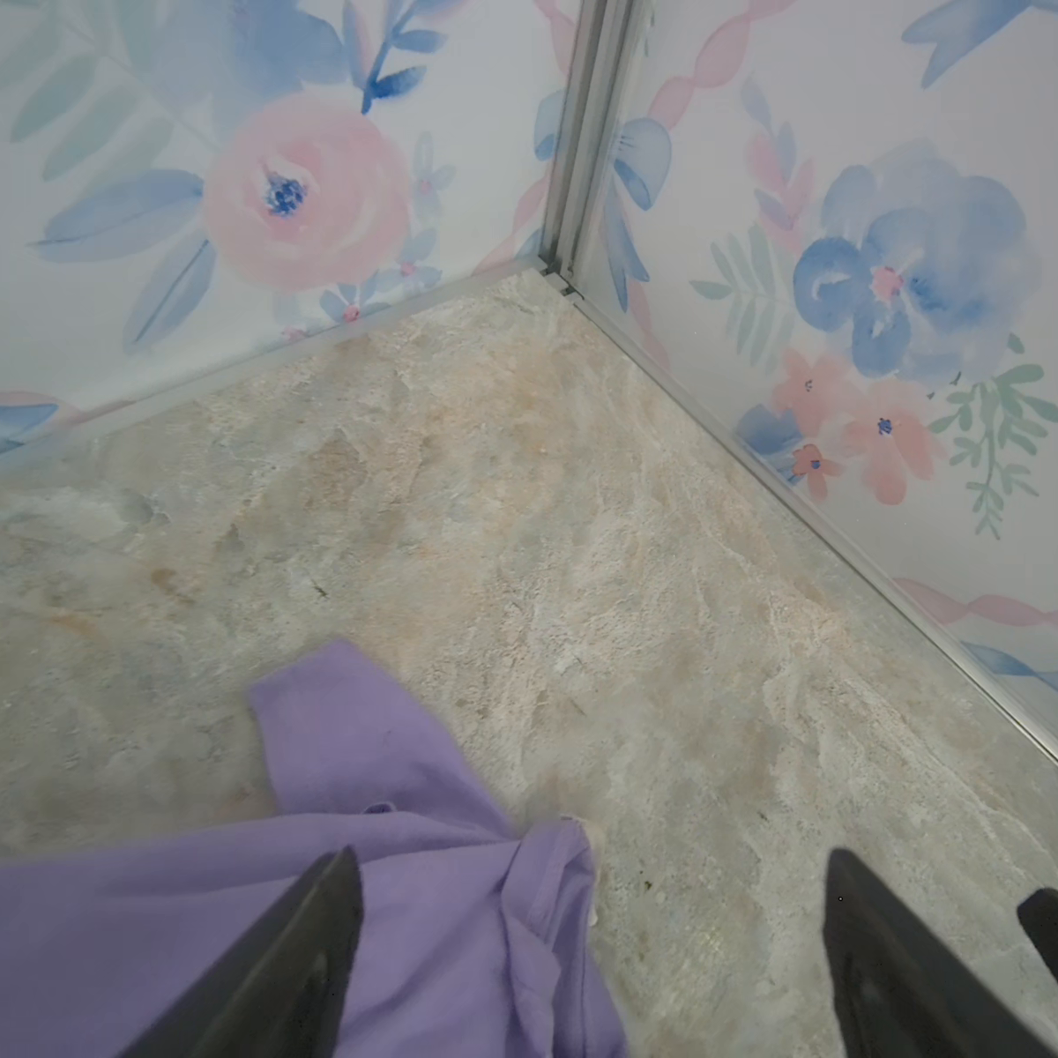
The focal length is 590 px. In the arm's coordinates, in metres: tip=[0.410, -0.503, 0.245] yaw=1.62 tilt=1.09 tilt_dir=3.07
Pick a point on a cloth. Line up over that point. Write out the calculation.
Cloth: at (343, 733)
Spot straight below the gripper: (477, 949)
Offset right in the picture ≈ -0.072 m
Offset up in the picture ≈ 0.084 m
Picture right, in the arm's axes = (cos(yaw), sin(yaw)) = (cos(1.62), sin(1.62)) = (-0.049, 0.999)
Picture up, in the arm's axes = (-sin(yaw), cos(yaw)) = (-0.999, -0.049)
Move = offset right · picture right + offset up · picture up = -0.072 · (-0.049, 0.999) + 0.084 · (-0.999, -0.049) = (-0.080, -0.076) m
Goal = tip + move = (0.410, -0.503) + (-0.080, -0.076) = (0.330, -0.579) m
Length of the move = √((-0.080)² + (-0.076)²) = 0.110 m
Lined up already (within 0.02 m)? 0.110 ≥ 0.02, so no
